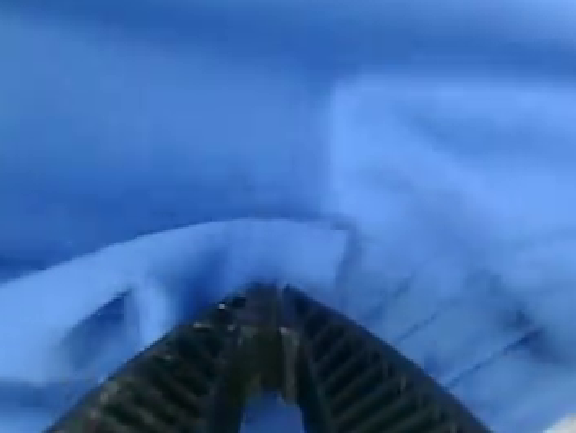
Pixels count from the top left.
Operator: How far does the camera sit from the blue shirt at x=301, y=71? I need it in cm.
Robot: 13 centimeters from the camera.
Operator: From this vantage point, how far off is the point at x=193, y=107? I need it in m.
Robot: About 0.13 meters.
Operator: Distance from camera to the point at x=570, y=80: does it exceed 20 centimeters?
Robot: No.
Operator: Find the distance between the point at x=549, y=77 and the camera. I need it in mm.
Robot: I'd say 123 millimeters.
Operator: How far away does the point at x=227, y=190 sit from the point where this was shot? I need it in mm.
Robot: About 138 millimeters from the camera.
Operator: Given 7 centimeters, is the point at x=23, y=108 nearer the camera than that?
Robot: No.
